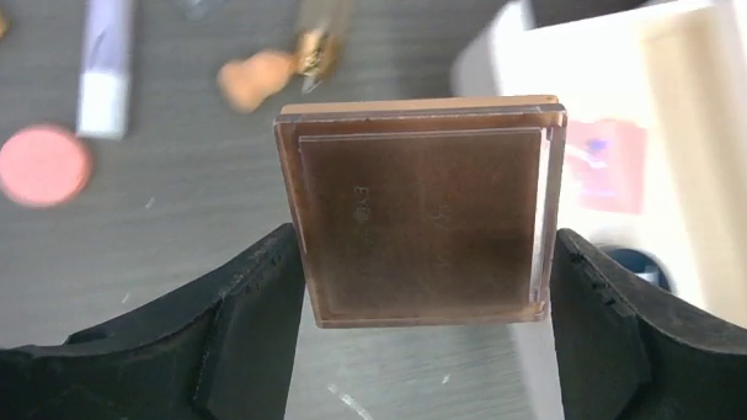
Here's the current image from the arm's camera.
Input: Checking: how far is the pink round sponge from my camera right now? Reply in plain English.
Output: The z-distance from the camera to the pink round sponge is 37.3 centimeters.
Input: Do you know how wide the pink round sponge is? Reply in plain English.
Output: For the pink round sponge, the width is 5.9 centimeters.
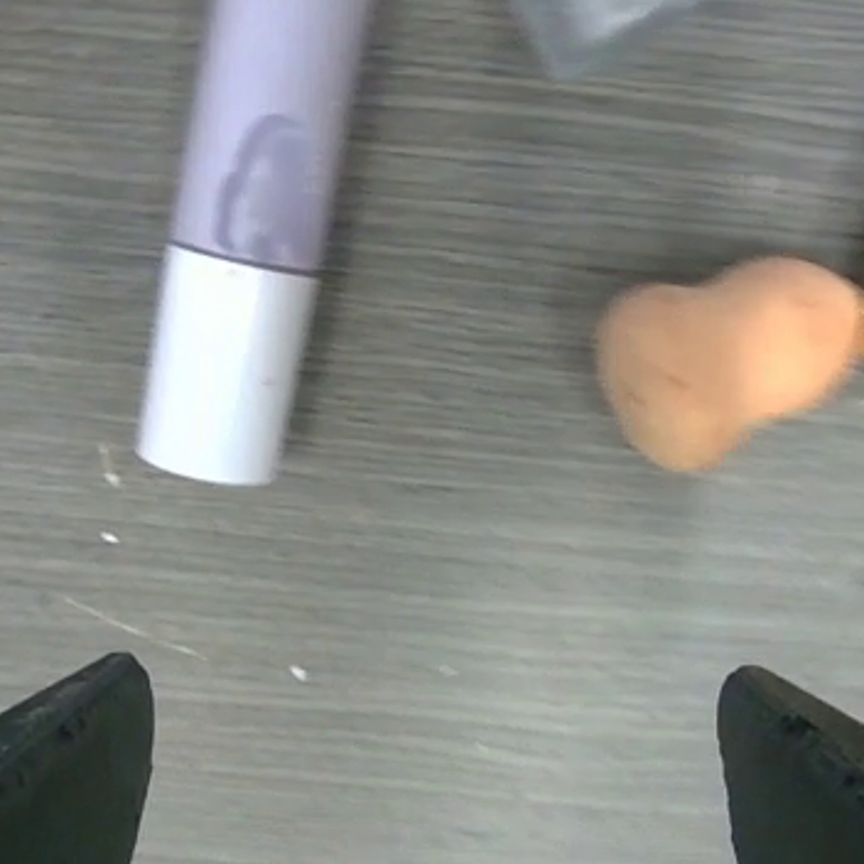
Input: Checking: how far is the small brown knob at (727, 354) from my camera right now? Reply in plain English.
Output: The z-distance from the camera to the small brown knob at (727, 354) is 20.6 centimeters.
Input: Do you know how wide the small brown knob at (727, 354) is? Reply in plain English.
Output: For the small brown knob at (727, 354), the width is 3.1 centimeters.
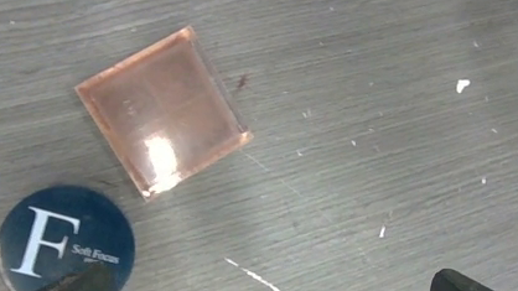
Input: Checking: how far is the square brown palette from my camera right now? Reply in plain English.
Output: The z-distance from the camera to the square brown palette is 27.5 centimeters.
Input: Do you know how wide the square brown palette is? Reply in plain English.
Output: For the square brown palette, the width is 6.5 centimeters.
